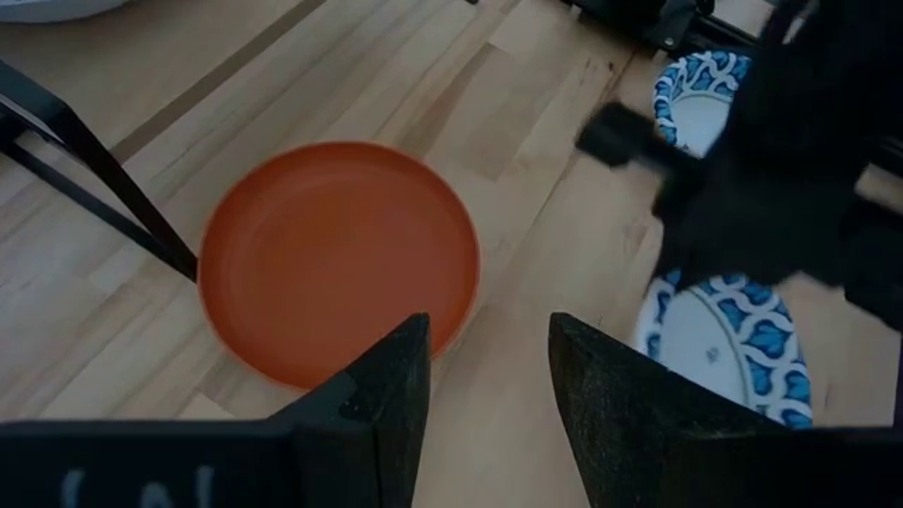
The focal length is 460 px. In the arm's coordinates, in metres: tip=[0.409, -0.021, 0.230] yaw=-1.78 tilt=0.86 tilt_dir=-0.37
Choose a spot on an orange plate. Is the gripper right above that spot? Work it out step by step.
Orange plate: pixel (336, 254)
Spot straight below the gripper: (408, 447)
Offset right in the image ≈ -0.063 m
Offset up in the image ≈ 0.135 m
Image right, in the arm's axes = (cos(yaw), sin(yaw)) = (cos(-1.78), sin(-1.78)) = (-0.208, -0.978)
Image up, in the arm's axes = (-sin(yaw), cos(yaw)) = (0.978, -0.208)
Move = offset right × image right + offset up × image up = -0.063 × (-0.208, -0.978) + 0.135 × (0.978, -0.208) = (0.145, 0.034) m
Goal = tip + move = (0.409, -0.021) + (0.145, 0.034) = (0.554, 0.013) m
Length of the move = √(0.145² + 0.034²) = 0.149 m
Lined up (within 0.02 m)? 0.149 ≥ 0.02, so no
